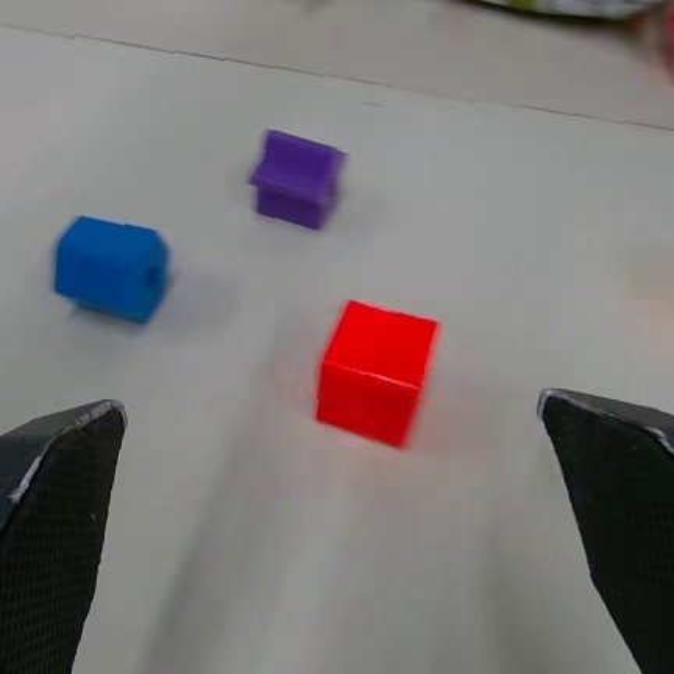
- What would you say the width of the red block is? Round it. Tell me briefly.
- The breadth of the red block is about 3 cm.
